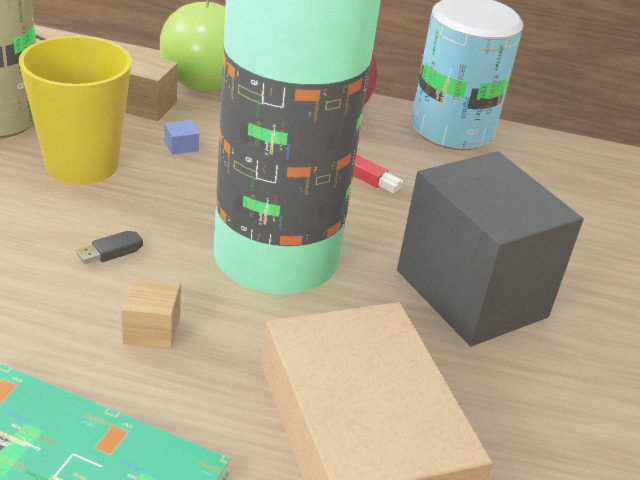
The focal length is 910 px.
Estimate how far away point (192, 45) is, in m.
0.753
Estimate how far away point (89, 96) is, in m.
0.619
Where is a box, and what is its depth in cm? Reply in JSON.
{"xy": [486, 245], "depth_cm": 53.7}
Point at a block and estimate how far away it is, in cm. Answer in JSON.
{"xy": [181, 137], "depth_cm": 71.0}
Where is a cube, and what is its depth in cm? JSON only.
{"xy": [151, 313], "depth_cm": 52.8}
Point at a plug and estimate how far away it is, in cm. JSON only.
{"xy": [111, 247], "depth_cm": 60.3}
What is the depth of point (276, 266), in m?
0.584
